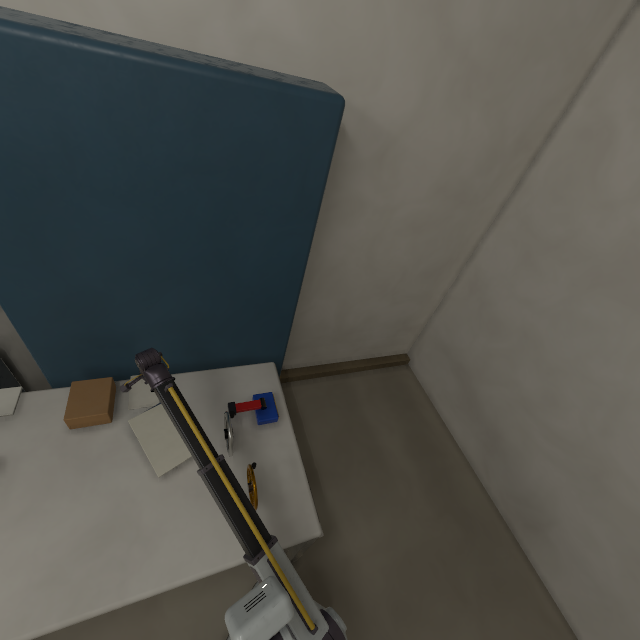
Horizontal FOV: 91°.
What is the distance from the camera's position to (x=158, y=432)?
1.596 meters

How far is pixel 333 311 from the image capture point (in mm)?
2537

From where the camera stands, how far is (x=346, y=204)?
6.139ft

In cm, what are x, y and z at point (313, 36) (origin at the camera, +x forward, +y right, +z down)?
(127.0, -2.6, -114.1)

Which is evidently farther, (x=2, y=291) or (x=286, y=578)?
(x=2, y=291)

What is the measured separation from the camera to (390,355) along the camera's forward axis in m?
3.352

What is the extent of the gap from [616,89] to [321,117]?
1.687 metres

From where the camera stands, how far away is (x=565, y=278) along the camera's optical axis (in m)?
1.950

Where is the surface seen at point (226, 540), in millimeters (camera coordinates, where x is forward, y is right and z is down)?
(1376, -408, 962)

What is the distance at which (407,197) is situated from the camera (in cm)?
197.4

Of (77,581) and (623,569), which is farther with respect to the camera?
(623,569)

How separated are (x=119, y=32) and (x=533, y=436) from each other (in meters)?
3.052

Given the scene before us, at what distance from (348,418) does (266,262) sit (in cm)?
174.6

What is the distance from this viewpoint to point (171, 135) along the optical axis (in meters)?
1.088

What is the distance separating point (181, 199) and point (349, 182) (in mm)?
936

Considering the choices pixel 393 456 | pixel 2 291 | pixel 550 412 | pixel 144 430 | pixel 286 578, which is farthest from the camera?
pixel 393 456

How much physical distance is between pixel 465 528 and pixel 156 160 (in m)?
2.969

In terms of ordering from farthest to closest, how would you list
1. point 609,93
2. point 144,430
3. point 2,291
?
point 609,93
point 144,430
point 2,291

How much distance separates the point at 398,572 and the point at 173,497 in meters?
1.578

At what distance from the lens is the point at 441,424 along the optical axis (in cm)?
297.0

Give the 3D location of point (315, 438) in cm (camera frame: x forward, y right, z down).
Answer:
(258.7, -3.7, 97.2)

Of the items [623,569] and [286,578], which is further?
[623,569]

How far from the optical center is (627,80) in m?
1.621
